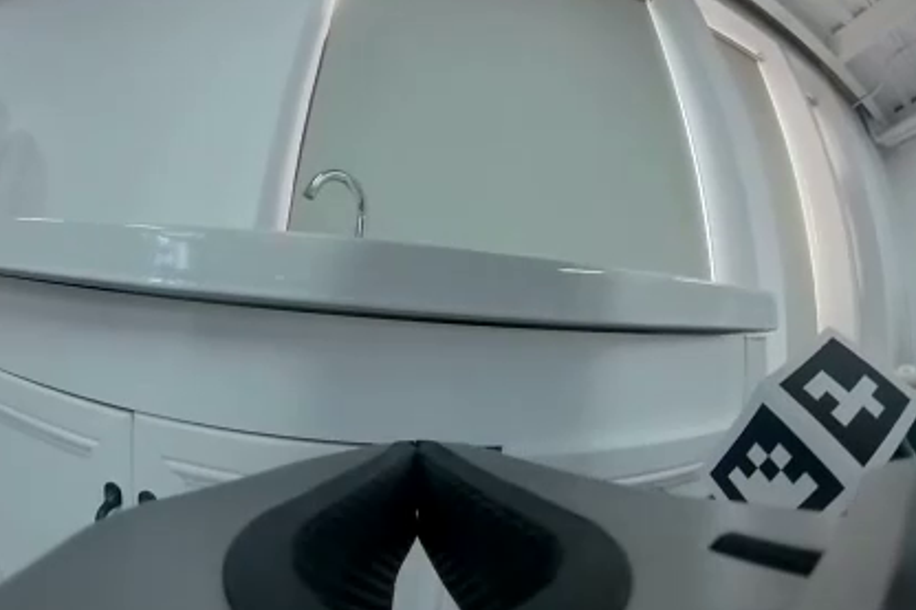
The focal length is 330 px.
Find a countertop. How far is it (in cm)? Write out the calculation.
Location: (371, 276)
Edge pixels: (347, 316), (353, 239)
Size in the image = sqrt((353 - 347)^2 + (316 - 239)^2) = 77 px
True size ≈ 5.2 cm
Depth = focal length * true size / size in the image = 330 * 5.2 / 77 = 22.3 cm
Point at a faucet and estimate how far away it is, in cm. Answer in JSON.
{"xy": [360, 194], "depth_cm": 67.6}
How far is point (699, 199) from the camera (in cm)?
106.9
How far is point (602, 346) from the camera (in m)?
0.25
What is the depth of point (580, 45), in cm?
112.0
